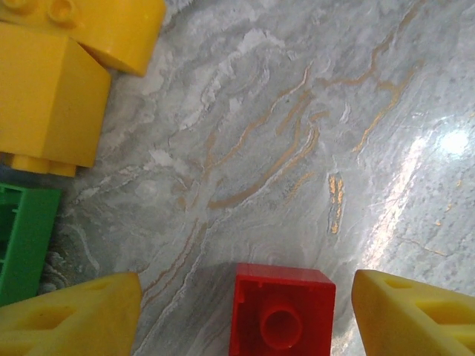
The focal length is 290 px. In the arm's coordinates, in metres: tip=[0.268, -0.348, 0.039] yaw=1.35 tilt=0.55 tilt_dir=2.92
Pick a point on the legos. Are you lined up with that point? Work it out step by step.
Legos: pixel (283, 312)
Going straight down, the gripper lands at: (245, 287)
Gap right in the picture ~ 0.012 m
Gap up in the picture ~ -0.010 m
Picture right, in the arm's axes = (cos(yaw), sin(yaw)) = (cos(1.35), sin(1.35)) = (0.219, 0.976)
Picture up, in the arm's axes = (-sin(yaw), cos(yaw)) = (-0.976, 0.219)
Move = gap right * picture right + gap up * picture up = 0.012 * (0.219, 0.976) + (-0.010) * (-0.976, 0.219) = (0.012, 0.010) m
Goal = tip + move = (0.268, -0.348) + (0.012, 0.010) = (0.280, -0.338) m
Length of the move = sqrt(0.012**2 + 0.010**2) = 0.016 m
Lined up (within 0.02 m)? 0.016 < 0.02, so yes
